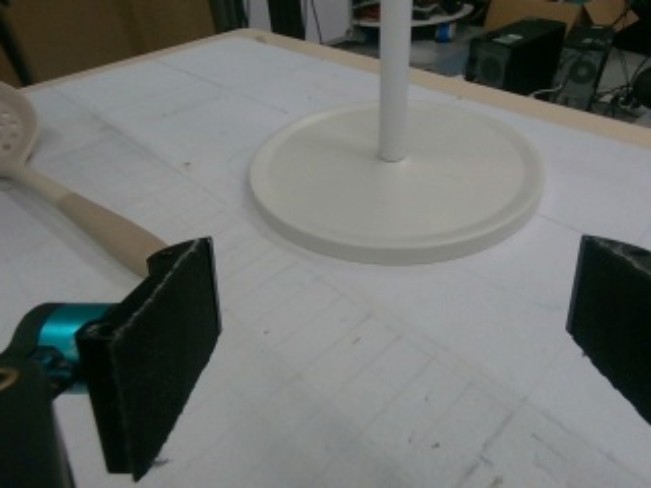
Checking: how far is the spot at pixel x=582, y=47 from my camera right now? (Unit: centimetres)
Approximately 141.9 cm.
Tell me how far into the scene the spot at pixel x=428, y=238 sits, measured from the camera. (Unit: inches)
Approximately 9.6 in.
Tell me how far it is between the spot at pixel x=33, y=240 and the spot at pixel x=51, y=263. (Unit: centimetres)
Approximately 3.3 cm.
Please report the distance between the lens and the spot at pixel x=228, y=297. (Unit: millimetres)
Approximately 239 mm.
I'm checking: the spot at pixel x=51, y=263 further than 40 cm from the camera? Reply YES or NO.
NO.
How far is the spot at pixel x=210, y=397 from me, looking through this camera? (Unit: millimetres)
Approximately 193 mm.
